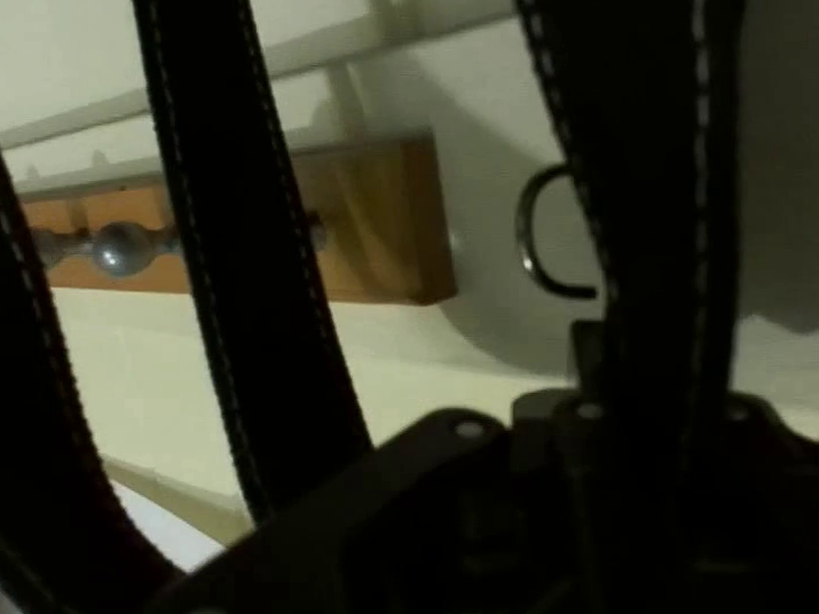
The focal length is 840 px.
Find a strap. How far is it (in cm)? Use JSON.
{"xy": [258, 317], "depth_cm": 16.6}
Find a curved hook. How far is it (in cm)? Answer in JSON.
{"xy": [579, 292], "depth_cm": 19.4}
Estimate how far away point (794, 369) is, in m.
0.170
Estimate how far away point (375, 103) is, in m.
0.222
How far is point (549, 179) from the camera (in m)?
0.190
